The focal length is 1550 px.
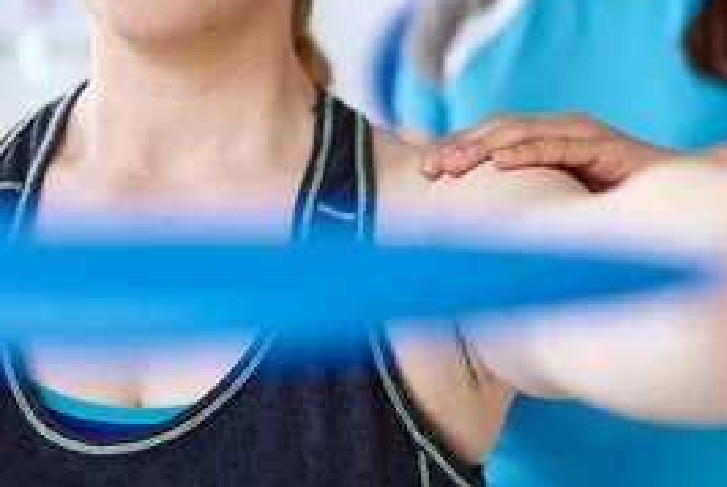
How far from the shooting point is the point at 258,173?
117 centimetres

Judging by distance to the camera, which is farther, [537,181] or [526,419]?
[526,419]

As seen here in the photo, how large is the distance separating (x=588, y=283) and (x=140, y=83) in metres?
0.75

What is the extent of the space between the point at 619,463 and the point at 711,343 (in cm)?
84

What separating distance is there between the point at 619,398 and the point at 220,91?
0.49 m

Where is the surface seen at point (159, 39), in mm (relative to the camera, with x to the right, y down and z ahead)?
(-147, -148, 1136)

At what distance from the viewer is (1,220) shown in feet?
3.75

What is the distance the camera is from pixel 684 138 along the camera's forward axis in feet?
5.06

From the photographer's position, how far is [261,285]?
49 cm

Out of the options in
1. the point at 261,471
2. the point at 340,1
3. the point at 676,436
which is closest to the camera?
the point at 261,471

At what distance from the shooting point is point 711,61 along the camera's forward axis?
153 centimetres

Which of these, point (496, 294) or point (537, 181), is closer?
point (496, 294)

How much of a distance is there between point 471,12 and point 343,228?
0.70 m

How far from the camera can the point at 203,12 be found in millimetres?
1131

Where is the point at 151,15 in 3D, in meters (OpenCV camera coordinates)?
(-0.15, -0.16, 1.12)

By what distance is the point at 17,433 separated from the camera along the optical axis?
1.07m

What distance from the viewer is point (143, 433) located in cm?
105

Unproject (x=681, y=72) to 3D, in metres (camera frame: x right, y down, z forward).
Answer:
(0.33, -0.17, 1.56)

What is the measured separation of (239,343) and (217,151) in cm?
20

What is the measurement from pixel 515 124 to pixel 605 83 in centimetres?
48

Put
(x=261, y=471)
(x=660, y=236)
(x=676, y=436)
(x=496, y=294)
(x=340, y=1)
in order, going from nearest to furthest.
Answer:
(x=496, y=294), (x=660, y=236), (x=261, y=471), (x=676, y=436), (x=340, y=1)

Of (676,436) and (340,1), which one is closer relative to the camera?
(676,436)

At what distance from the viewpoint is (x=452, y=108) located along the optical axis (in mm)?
1701
